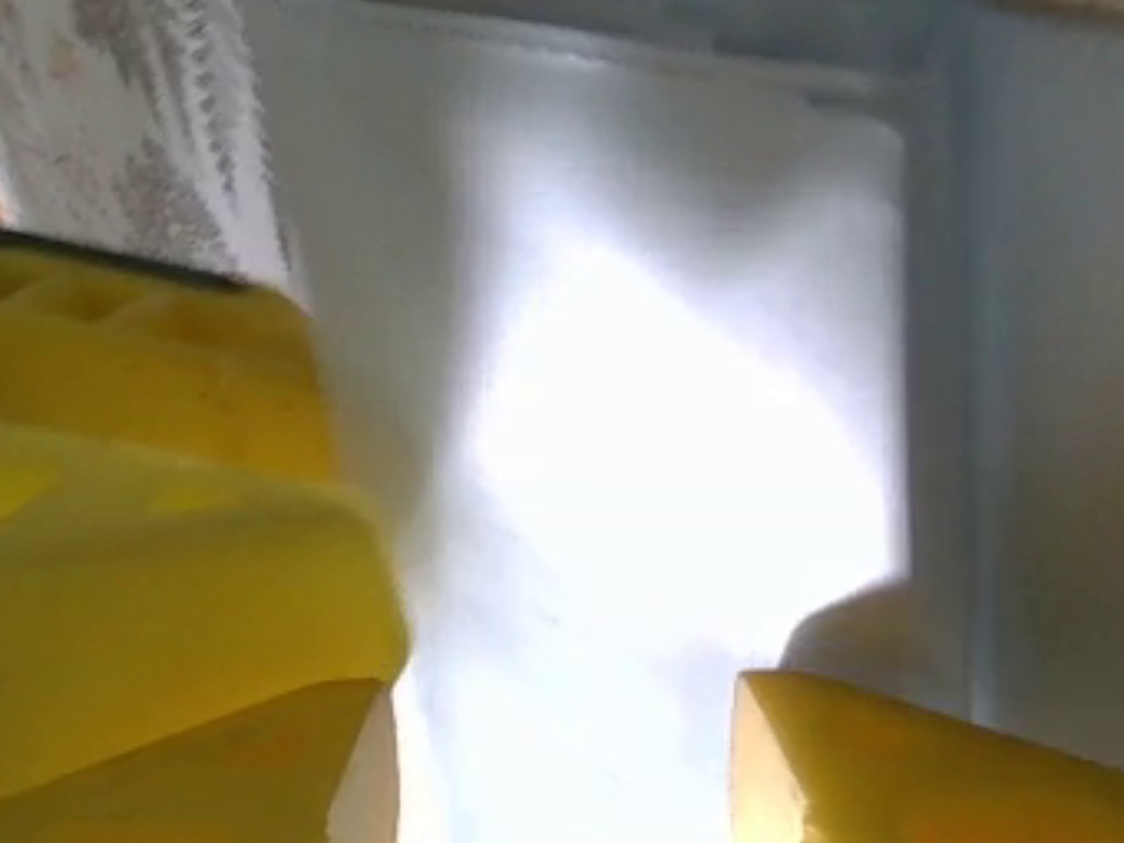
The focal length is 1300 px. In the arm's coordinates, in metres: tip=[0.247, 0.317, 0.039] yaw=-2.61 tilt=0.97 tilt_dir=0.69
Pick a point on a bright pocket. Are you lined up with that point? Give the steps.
Bright pocket: pixel (639, 411)
Where the gripper would land if it went straight down: (709, 645)
Gap right in the image ≈ -0.009 m
Gap up in the image ≈ 0.019 m
Image right, in the arm's axes = (cos(yaw), sin(yaw)) = (cos(-2.61), sin(-2.61)) = (-0.862, -0.507)
Image up, in the arm's axes = (-sin(yaw), cos(yaw)) = (0.507, -0.862)
Move = gap right × image right + gap up × image up = -0.009 × (-0.862, -0.507) + 0.019 × (0.507, -0.862) = (0.017, -0.012) m
Target = tip + move = (0.247, 0.317) + (0.017, -0.012) = (0.264, 0.305) m
Distance to move = √(0.017² + (-0.012)²) = 0.021 m
Lined up (within 0.02 m)? 0.021 ≥ 0.02, so no
